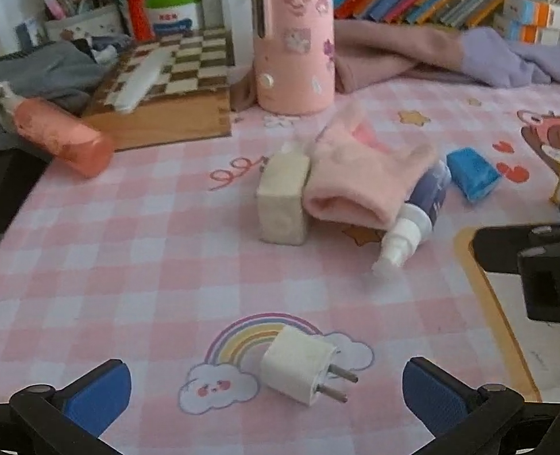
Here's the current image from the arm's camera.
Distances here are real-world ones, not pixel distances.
Prompt: How far is pixel x=466, y=112 to pixel x=496, y=167?
Response: 11.6 cm

Prompt: Give a pixel on a white plug, and its distance along the optical axis in centimetres.
Response: x=300, y=371, 18.8 cm

Prompt: At which pixel can you see a cream block, and how far away, in centimetres?
Response: x=282, y=201, 26.7 cm

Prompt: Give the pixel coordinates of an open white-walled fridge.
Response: Not in this picture

Prompt: Camera-to-pixel x=285, y=14 range?
Response: 36.8 cm

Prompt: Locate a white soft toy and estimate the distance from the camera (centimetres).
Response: Not in frame

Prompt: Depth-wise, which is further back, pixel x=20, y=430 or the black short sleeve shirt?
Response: No black short sleeve shirt visible

